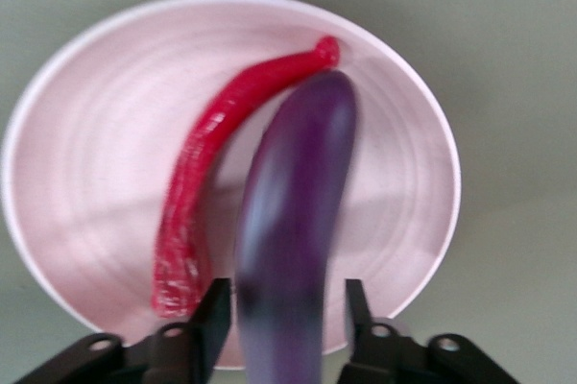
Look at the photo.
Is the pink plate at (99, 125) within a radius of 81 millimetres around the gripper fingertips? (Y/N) N
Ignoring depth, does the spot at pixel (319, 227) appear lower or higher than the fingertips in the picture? Higher
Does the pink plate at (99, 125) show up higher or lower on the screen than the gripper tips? Higher
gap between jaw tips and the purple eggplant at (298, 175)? About 2.4 inches
